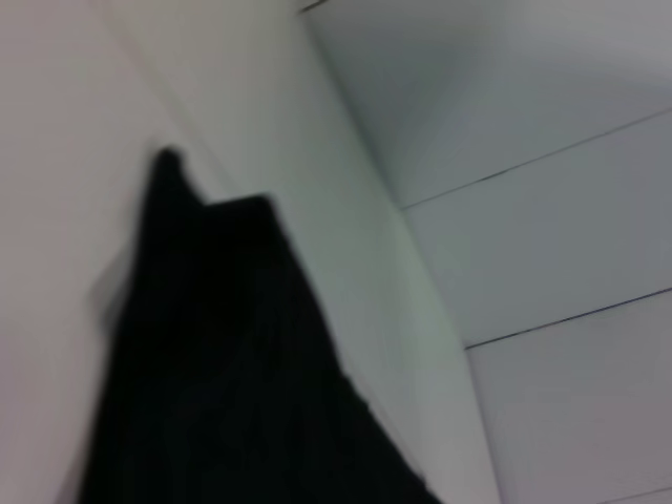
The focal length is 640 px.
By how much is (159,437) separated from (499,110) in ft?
2.783

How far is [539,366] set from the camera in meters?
1.151

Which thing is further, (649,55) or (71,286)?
(649,55)

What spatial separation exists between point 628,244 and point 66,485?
1089mm

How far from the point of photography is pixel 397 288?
829mm

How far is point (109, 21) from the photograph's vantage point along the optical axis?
338mm

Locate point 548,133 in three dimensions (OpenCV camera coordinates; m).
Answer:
(0.335, -0.187, 0.983)

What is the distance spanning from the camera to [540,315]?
1.199 meters

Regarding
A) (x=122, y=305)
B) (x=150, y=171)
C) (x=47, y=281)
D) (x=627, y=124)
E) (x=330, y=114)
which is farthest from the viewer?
(x=627, y=124)

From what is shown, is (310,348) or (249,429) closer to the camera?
(249,429)

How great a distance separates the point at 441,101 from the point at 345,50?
0.529 ft

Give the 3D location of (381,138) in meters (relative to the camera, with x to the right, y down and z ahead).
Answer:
(0.081, -0.181, 0.983)

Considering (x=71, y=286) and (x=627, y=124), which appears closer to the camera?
(x=71, y=286)

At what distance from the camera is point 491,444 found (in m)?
1.089

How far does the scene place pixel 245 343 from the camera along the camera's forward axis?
0.268 m

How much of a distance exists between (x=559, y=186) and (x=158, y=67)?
2.670 ft

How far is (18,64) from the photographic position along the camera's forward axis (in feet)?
0.823

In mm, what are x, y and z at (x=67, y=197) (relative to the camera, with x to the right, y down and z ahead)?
(-101, -22, 248)

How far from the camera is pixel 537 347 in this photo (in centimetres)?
118.2

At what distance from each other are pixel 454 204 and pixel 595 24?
1.079 feet

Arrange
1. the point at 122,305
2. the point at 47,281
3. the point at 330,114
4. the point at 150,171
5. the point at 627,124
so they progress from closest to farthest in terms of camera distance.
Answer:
the point at 47,281 → the point at 122,305 → the point at 150,171 → the point at 330,114 → the point at 627,124

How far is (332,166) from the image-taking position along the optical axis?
0.721 m

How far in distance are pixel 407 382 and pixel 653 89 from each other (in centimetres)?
59.7
